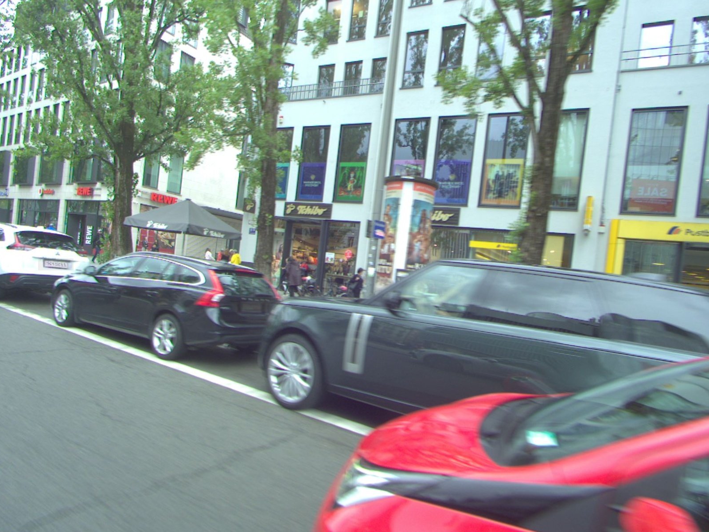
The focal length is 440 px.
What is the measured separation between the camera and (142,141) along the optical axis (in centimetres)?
1743

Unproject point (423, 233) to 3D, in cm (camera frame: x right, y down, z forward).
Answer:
(187, -85, 1190)

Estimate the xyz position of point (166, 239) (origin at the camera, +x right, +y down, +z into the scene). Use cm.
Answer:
(-1388, -186, 3252)

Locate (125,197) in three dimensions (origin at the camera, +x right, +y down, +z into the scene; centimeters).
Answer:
(-876, -254, 1693)

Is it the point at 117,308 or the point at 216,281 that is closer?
the point at 216,281

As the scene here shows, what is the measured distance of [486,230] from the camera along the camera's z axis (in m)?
16.9

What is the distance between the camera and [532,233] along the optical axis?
29.4 ft

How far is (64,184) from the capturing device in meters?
35.3

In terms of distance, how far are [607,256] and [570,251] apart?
3.89ft

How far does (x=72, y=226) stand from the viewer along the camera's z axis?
3384cm

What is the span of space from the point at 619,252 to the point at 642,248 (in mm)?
2272

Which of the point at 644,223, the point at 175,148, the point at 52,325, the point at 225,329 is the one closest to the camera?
the point at 225,329

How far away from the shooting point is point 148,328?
649 cm

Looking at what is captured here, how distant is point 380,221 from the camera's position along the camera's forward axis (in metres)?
10.6

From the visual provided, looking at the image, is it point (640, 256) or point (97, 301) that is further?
point (640, 256)

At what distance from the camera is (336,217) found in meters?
20.3

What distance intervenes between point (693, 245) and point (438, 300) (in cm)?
1257

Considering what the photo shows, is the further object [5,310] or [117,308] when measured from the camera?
[5,310]

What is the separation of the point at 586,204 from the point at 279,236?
14.7 m

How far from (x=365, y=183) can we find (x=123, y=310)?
14208mm

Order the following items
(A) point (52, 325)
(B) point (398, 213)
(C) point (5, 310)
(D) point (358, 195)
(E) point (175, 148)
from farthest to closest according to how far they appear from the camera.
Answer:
(D) point (358, 195), (E) point (175, 148), (B) point (398, 213), (C) point (5, 310), (A) point (52, 325)

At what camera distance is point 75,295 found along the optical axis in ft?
24.1

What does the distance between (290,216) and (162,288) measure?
1548 cm
